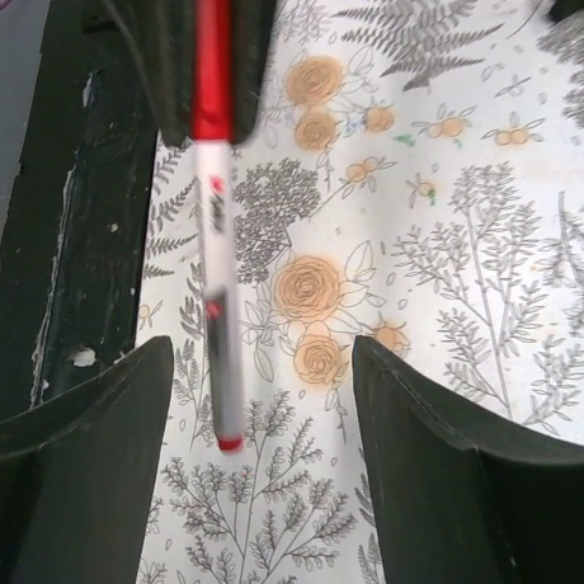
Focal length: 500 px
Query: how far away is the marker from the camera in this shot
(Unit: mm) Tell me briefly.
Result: It's about 124 millimetres away.
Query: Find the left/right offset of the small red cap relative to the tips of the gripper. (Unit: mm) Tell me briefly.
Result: For the small red cap: 11 millimetres to the left.
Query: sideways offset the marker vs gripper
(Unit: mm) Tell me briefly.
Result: Estimate: 13 millimetres to the left.
